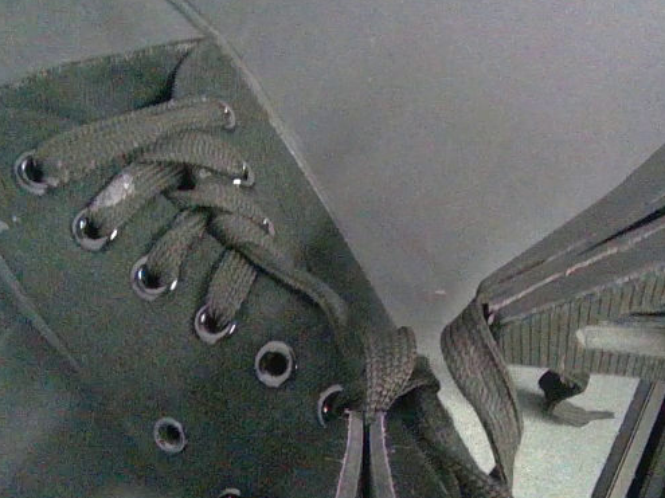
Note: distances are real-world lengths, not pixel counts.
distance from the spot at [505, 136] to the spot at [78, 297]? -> 0.19 m
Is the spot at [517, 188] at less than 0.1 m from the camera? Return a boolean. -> false
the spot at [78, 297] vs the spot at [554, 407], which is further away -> the spot at [554, 407]
